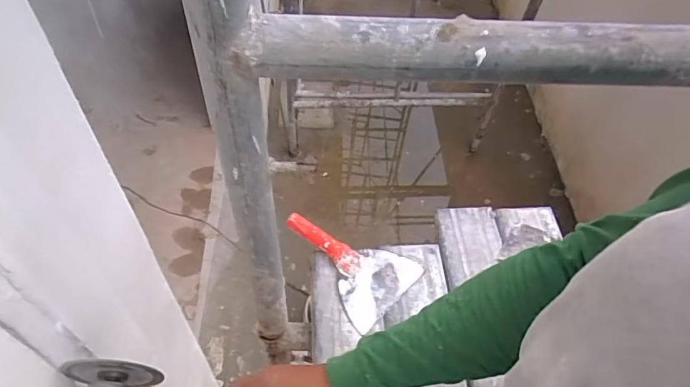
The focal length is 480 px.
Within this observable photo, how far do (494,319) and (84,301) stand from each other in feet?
1.445

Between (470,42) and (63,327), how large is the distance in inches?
18.96

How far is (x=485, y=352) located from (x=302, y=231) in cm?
37.9

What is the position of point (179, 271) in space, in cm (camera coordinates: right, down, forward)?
(-87.7, 41.5, 253.6)

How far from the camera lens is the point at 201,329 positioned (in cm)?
238.3

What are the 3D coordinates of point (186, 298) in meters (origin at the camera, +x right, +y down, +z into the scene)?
(-0.797, 0.530, 2.414)

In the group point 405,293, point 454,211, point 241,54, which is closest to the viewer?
point 241,54

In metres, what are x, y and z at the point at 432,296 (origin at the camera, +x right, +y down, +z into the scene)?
(0.133, 0.155, 0.725)

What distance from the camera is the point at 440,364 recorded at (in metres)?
0.437

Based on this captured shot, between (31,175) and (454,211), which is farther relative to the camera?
(454,211)

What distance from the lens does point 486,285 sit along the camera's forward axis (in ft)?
1.451

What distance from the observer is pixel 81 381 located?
20.39 inches

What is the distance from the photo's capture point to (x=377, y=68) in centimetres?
32.4

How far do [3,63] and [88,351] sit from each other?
368 millimetres

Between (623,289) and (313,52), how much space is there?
0.223 meters

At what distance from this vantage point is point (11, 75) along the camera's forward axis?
0.608 meters

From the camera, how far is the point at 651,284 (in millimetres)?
194

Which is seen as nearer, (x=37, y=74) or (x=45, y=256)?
(x=45, y=256)

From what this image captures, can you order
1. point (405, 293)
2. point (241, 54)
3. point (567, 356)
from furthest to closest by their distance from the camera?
1. point (405, 293)
2. point (241, 54)
3. point (567, 356)

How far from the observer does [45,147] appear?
0.680 meters

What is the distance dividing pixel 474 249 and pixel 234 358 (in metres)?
1.949

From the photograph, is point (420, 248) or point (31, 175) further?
point (420, 248)

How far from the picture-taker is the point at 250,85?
34.0 centimetres
